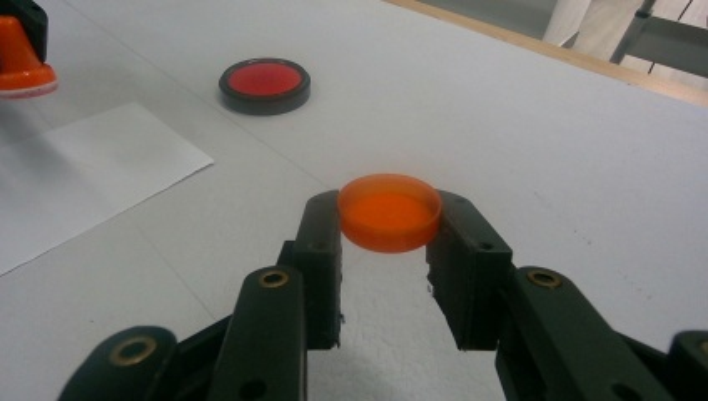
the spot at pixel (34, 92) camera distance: 6.6in.
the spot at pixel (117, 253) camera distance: 6.8in.
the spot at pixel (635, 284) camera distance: 6.9in.
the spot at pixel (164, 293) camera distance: 6.3in.
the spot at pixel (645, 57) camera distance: 49.2in.
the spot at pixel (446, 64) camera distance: 13.3in.
